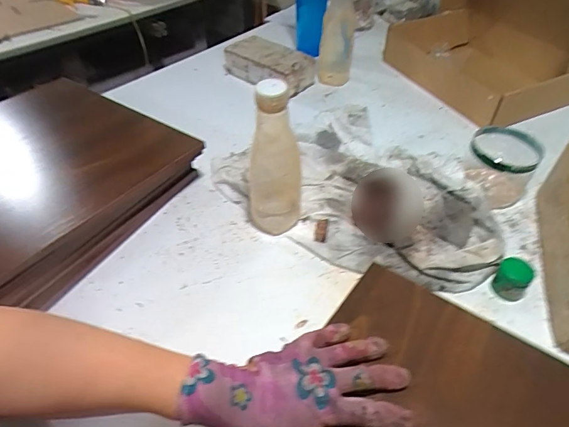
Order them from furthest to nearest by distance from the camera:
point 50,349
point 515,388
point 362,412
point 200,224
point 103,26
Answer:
point 103,26 → point 200,224 → point 515,388 → point 362,412 → point 50,349

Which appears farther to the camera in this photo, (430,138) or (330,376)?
(430,138)

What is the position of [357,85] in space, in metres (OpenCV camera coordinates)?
(0.176, -0.308, 0.978)

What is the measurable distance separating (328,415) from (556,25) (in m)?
0.971

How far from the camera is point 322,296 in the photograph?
1.785ft

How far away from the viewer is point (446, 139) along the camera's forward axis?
811mm

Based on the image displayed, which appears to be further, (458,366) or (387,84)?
(387,84)

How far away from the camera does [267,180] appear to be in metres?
0.642

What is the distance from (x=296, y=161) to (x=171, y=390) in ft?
1.186

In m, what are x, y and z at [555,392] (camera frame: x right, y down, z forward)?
(0.253, 0.167, 0.380)

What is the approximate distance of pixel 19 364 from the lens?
29.6cm

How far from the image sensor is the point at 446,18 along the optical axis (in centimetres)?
99.8

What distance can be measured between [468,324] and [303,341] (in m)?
0.182

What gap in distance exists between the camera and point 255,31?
1.287 m

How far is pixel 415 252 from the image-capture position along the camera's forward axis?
1.856ft

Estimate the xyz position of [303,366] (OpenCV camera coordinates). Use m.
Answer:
(0.016, 0.135, 0.360)

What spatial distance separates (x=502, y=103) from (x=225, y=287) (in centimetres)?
62.8

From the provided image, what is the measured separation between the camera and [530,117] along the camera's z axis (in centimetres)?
85.2

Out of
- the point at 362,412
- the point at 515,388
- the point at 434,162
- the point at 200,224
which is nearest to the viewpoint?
the point at 362,412

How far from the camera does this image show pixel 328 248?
59.5 cm

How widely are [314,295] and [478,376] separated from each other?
0.713 feet

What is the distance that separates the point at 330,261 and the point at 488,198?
0.961ft

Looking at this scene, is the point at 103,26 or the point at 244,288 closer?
the point at 244,288
